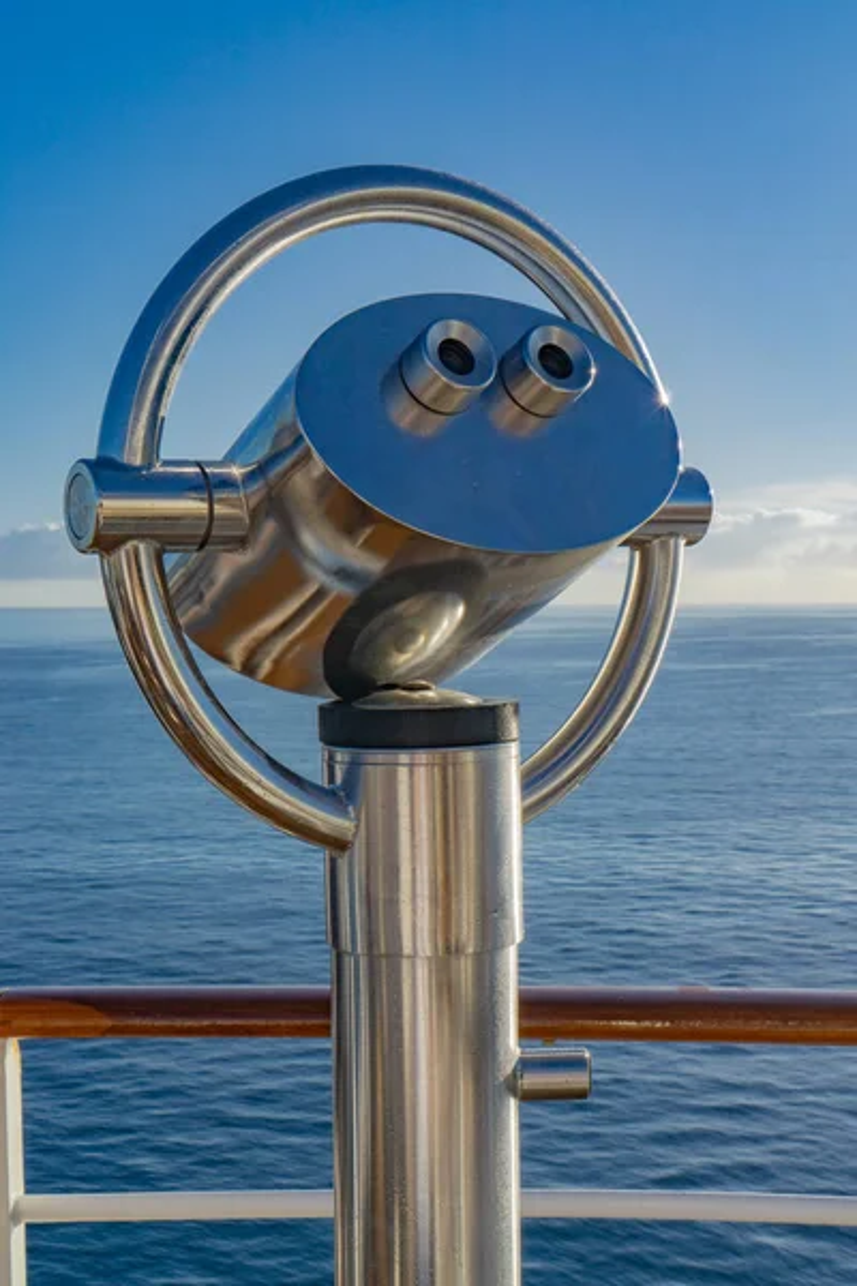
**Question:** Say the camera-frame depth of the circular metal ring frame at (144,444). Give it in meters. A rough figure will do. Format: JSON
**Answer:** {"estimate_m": 1.8}

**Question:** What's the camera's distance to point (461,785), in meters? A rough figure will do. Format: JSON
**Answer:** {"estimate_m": 1.8}

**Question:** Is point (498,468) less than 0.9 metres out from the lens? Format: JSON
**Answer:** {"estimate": false}

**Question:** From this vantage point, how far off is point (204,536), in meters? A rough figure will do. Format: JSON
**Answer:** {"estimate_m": 1.8}

